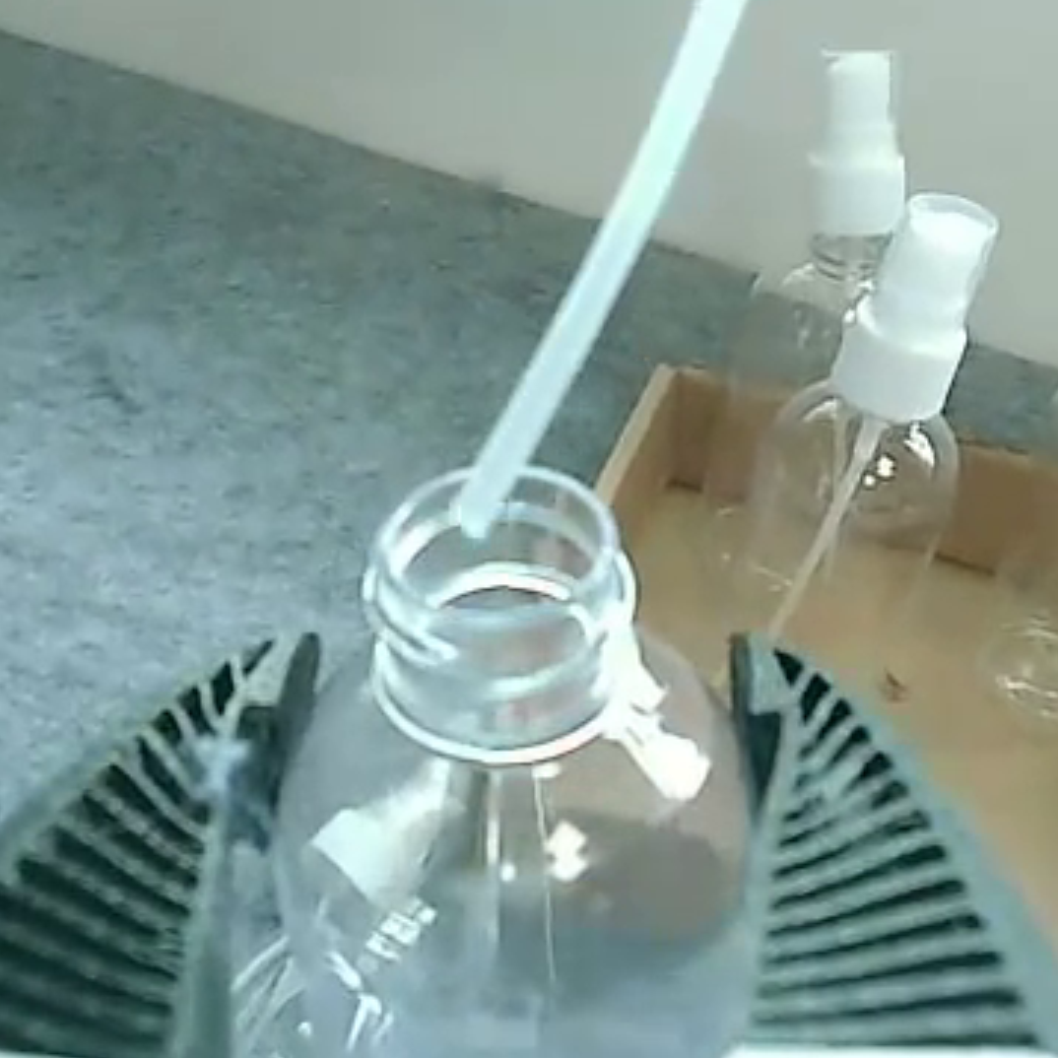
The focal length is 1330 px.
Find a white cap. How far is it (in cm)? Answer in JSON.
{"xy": [905, 341], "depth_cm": 25.7}
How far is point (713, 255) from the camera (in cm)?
51.8
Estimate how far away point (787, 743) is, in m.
0.10
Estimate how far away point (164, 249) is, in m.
0.49
